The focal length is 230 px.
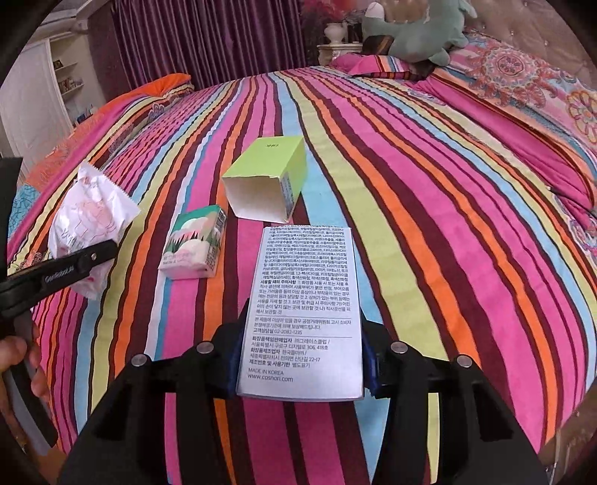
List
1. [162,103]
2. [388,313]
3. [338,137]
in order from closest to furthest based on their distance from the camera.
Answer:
[388,313]
[338,137]
[162,103]

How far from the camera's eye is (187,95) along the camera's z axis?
1022 millimetres

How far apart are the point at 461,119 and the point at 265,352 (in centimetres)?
58.7

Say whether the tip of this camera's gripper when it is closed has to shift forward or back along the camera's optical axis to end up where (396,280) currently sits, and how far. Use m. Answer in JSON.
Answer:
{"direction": "forward", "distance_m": 0.029}

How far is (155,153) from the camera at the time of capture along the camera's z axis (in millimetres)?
390

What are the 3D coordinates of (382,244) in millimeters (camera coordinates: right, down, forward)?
(65, -1, 180)

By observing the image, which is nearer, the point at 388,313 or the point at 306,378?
the point at 306,378

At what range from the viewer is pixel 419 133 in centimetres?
31.4

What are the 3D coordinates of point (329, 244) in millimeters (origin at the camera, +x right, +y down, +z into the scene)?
(13, 0, 113)

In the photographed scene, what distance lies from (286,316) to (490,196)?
27.3cm

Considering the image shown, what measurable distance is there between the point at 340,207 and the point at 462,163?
0.209m

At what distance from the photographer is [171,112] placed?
28.12 inches

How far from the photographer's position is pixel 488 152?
0.897 feet

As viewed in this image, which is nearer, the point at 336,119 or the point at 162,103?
the point at 336,119

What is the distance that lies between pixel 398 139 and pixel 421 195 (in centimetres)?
14.2

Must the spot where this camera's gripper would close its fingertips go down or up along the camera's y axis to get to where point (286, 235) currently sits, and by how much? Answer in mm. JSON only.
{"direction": "up", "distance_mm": 42}

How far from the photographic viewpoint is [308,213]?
21.1 cm

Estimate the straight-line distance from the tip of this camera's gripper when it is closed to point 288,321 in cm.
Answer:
4.2

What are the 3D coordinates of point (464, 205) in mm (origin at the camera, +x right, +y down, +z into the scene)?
(173, -43, 197)

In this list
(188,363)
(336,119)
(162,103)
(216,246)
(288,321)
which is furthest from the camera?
(162,103)

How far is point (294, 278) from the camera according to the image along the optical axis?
10.1 centimetres

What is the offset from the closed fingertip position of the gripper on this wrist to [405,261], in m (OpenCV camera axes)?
(0.080, -0.024, 0.038)

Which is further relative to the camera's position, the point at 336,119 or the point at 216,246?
the point at 336,119

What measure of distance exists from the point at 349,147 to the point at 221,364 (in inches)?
11.70

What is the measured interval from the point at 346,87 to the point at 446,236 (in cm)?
59.3

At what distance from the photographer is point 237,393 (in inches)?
2.88

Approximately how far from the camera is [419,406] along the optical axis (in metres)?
0.048
